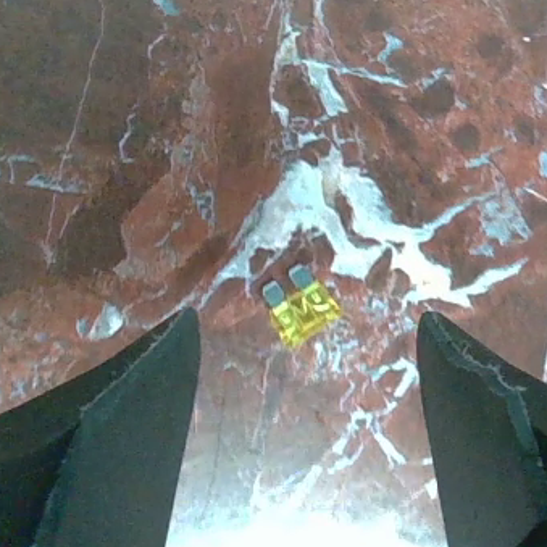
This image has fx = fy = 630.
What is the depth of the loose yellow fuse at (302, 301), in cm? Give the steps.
True size: about 1.8 cm
Endpoints: (271, 322), (324, 288)
Size in the image = sqrt((324 - 271)^2 + (322 - 288)^2) = 63 px
Depth = focal length * true size / size in the image = 630 * 1.8 / 63 = 18.0 cm
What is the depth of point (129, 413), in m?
0.095
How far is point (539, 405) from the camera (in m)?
0.089
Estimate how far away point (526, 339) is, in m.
0.204
